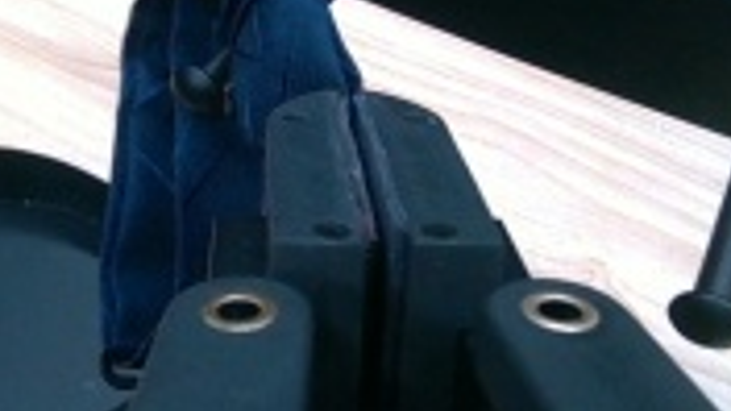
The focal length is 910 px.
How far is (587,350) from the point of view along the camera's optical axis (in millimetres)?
70

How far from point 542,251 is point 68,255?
0.168m

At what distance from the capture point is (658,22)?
12.6cm

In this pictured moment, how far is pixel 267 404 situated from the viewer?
62mm

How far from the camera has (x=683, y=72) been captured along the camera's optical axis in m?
0.130

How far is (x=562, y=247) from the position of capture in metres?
0.331

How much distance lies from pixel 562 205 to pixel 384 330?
0.270 meters

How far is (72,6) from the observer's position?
0.409 m

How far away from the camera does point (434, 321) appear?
8.2 cm

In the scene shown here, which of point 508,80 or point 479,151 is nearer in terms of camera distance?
point 479,151

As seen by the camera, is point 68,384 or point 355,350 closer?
point 355,350

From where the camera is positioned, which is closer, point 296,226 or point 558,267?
point 296,226

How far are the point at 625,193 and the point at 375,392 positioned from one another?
280mm

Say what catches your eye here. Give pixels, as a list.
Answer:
- dark blue cloth [213,93]

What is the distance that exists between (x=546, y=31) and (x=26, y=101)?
11.33 inches

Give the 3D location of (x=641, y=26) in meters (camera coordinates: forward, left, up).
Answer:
(0.128, -0.038, 0.025)

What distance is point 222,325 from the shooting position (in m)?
0.071

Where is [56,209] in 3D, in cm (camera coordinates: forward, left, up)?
(32.6, 11.5, -0.2)
